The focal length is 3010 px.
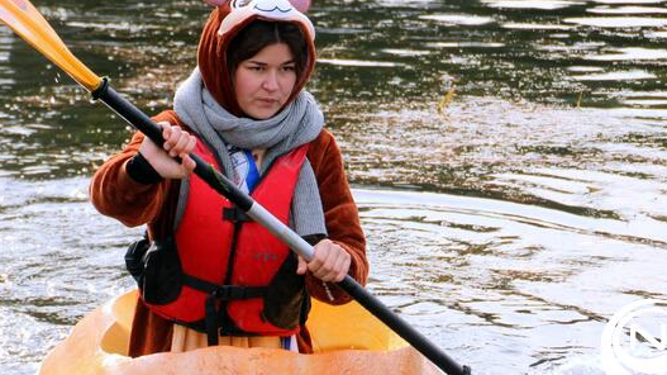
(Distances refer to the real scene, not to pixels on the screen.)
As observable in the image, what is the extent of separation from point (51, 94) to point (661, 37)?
5127 mm

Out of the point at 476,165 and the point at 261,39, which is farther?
the point at 476,165

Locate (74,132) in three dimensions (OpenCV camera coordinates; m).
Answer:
(-1.37, -0.29, 15.95)

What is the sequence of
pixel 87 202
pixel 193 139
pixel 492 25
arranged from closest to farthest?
pixel 193 139 < pixel 87 202 < pixel 492 25

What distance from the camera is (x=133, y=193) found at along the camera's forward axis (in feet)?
24.9

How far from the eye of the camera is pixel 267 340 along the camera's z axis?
27.8 ft

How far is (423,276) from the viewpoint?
11368 mm

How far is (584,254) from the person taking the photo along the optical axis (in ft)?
38.7

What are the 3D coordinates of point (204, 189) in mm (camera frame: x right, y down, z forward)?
(-347, 5, 8100)

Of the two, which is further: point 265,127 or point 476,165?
point 476,165

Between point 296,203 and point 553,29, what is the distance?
1391 centimetres

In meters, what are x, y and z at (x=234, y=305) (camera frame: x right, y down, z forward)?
(-0.27, 0.32, 8.22)

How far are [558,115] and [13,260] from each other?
549cm

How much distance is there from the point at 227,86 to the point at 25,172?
6.25 metres

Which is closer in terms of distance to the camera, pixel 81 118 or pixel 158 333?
pixel 158 333

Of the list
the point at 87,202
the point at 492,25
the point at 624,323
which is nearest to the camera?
the point at 624,323

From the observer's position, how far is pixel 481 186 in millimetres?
13707

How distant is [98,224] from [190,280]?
14.8ft

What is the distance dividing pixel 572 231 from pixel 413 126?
3.83 metres

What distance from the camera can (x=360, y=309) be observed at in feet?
31.5

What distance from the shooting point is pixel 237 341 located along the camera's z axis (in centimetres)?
844

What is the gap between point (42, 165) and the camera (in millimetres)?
14478

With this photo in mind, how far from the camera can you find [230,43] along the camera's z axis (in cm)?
801
